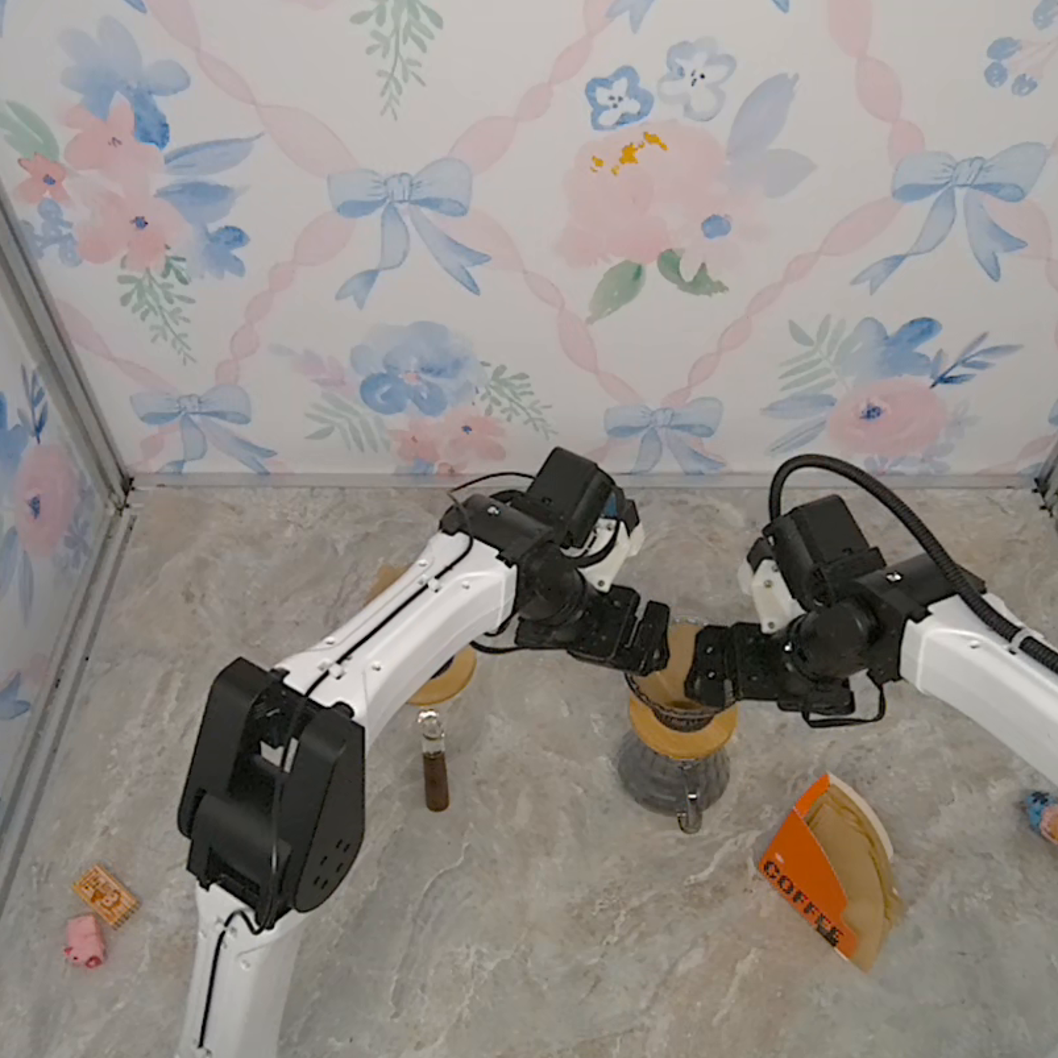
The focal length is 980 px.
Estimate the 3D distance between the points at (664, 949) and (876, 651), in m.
0.37
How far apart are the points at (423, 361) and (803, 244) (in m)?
0.44
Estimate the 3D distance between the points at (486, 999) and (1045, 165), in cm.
95.6
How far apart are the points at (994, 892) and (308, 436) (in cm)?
91.0
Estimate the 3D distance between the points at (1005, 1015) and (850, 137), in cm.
81.6
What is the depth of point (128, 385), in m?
1.17
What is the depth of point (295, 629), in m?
1.10
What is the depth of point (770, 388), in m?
1.19
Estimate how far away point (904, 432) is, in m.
1.25
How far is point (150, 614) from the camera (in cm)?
111.4
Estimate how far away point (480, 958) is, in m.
0.87
